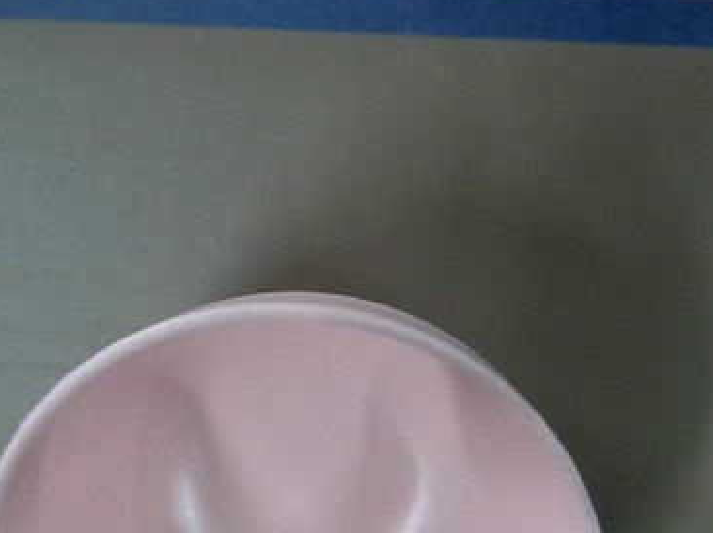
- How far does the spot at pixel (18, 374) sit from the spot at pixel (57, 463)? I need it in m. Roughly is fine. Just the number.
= 0.04
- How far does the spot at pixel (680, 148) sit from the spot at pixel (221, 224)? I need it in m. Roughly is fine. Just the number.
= 0.10
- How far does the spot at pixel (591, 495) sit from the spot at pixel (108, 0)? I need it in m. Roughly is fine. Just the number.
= 0.16
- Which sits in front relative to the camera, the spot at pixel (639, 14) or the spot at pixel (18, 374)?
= spot at pixel (639, 14)
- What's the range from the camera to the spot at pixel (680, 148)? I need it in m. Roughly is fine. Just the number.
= 0.20
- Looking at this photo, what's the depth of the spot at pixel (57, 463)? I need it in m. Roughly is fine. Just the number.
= 0.18
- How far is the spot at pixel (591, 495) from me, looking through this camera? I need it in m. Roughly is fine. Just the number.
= 0.22
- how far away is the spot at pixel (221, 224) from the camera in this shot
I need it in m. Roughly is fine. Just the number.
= 0.21
